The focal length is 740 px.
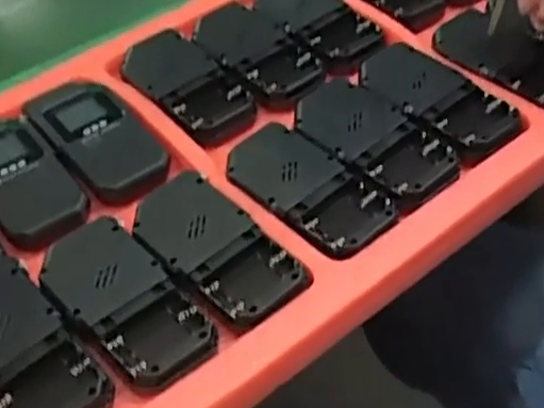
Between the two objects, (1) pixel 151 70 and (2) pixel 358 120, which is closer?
(2) pixel 358 120

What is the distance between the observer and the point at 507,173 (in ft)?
1.463

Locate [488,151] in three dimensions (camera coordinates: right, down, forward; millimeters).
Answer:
(134, -32, 458)

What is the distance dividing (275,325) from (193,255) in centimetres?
6.6

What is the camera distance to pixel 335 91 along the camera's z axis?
0.507 metres

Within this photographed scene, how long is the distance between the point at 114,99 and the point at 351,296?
9.15 inches

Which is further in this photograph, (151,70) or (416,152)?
(151,70)

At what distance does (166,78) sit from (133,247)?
15.4 centimetres

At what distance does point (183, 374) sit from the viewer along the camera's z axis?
0.366 metres

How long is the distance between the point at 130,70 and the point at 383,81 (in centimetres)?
18.1

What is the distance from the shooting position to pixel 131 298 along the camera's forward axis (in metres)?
0.395

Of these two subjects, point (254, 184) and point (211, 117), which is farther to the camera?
point (211, 117)

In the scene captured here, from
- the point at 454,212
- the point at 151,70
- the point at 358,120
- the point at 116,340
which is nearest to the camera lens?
the point at 116,340

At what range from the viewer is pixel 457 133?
0.467m

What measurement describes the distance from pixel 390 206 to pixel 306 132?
77 mm

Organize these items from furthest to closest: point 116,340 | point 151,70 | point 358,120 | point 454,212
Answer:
1. point 151,70
2. point 358,120
3. point 454,212
4. point 116,340

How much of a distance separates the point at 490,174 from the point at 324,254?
0.385 ft

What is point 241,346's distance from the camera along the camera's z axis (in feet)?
1.225

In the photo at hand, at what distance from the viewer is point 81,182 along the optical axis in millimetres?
462

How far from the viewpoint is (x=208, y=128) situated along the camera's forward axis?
494 mm

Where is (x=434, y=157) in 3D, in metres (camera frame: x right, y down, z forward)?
(0.101, -0.029, 0.459)

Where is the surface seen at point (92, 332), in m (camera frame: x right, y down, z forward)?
(-0.094, 0.067, 0.382)

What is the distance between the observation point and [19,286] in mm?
405
